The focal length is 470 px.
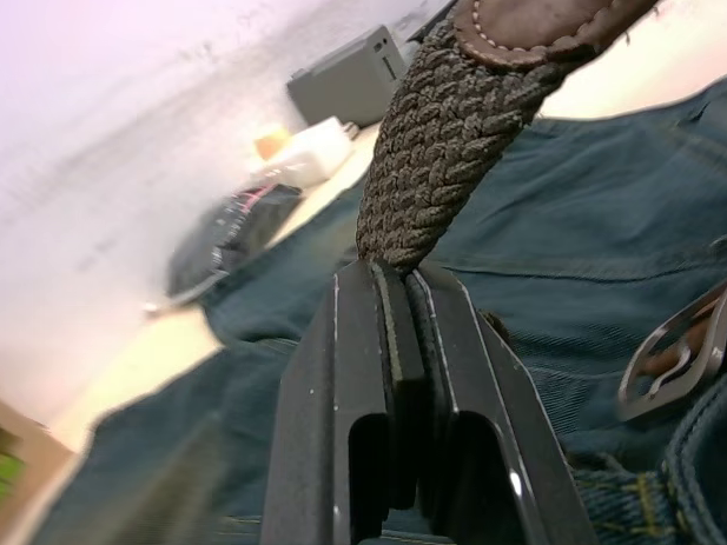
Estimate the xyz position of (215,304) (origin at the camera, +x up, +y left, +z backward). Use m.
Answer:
(-0.033, 0.154, -0.481)

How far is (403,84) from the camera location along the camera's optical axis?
0.292 ft

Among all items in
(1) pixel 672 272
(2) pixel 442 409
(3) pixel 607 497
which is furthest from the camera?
(1) pixel 672 272

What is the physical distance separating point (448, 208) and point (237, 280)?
42.7 centimetres

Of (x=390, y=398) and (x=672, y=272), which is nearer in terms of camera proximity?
(x=390, y=398)

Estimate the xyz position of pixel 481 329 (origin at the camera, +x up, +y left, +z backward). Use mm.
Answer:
(-8, -18, -70)

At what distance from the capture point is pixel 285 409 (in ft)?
0.205

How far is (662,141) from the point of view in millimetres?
278

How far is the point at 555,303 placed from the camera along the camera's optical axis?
218 mm

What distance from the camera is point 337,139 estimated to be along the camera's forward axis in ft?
2.065

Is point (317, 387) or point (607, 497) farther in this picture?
point (607, 497)

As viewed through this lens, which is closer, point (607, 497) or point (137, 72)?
point (607, 497)

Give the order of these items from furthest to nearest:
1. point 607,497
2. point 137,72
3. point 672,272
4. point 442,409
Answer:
point 137,72 → point 672,272 → point 607,497 → point 442,409

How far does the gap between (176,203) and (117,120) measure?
0.116 m

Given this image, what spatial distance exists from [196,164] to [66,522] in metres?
0.431

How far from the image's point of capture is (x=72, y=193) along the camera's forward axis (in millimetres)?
516

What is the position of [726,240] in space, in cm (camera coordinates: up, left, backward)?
(1.3, -14.8, -18.8)

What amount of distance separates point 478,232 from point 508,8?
0.751 feet

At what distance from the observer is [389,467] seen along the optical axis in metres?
0.062

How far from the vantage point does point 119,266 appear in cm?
54.1

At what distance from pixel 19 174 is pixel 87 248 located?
99 millimetres

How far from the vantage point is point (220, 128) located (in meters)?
0.642

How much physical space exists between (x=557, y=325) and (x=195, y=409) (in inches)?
9.91
